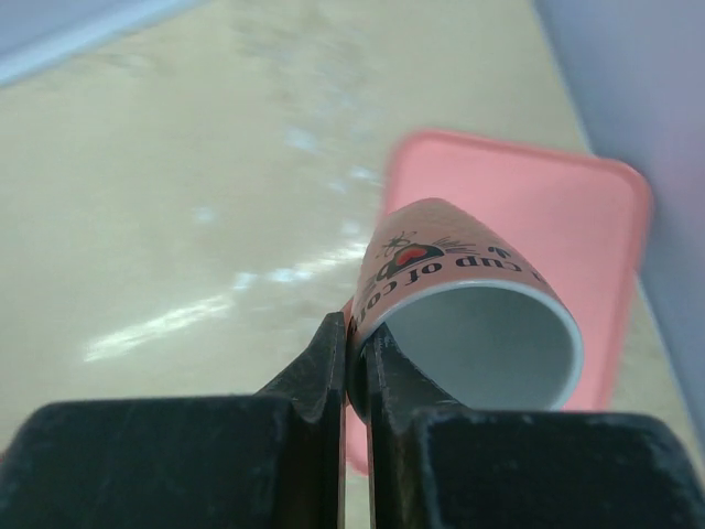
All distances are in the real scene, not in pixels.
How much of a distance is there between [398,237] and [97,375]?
37.3 centimetres

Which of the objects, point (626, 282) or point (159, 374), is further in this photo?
point (159, 374)

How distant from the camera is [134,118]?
387 millimetres

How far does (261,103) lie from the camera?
1.254 ft

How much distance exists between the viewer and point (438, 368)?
159 mm

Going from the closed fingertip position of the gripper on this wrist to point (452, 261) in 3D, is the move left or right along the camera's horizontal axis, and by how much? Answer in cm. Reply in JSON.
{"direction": "right", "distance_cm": 2.7}

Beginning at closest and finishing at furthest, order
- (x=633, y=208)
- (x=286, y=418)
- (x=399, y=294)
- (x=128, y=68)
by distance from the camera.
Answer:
(x=286, y=418)
(x=399, y=294)
(x=633, y=208)
(x=128, y=68)

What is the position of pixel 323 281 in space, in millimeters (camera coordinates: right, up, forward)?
(-34, -9, 384)

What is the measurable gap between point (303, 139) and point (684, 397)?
1.328 ft

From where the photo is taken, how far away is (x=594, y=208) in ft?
1.21

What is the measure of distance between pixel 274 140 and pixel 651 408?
0.41 metres

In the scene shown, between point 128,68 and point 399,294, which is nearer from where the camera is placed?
point 399,294

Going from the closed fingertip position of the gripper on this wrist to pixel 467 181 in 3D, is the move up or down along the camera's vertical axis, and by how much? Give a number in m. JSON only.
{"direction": "up", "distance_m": 0.095}

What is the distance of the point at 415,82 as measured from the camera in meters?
0.38

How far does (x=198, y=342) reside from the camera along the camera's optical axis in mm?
391

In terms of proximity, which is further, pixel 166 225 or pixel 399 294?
pixel 166 225

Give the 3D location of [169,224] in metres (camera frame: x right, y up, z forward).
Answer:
(-0.173, 0.042, 0.389)

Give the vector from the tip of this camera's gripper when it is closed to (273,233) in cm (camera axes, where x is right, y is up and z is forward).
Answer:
(-7.6, 5.2, 23.6)

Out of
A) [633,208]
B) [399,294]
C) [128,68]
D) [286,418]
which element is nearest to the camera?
[286,418]

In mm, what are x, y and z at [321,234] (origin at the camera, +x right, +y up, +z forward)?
(-35, 33, 383)

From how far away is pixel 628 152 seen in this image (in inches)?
13.76

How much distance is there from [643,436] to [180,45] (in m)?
0.45

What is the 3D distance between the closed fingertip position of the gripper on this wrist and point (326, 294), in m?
0.24

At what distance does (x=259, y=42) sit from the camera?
0.38 meters

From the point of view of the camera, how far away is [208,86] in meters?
0.38

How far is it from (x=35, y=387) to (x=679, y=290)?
571 mm

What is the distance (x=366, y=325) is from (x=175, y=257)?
1.050 ft
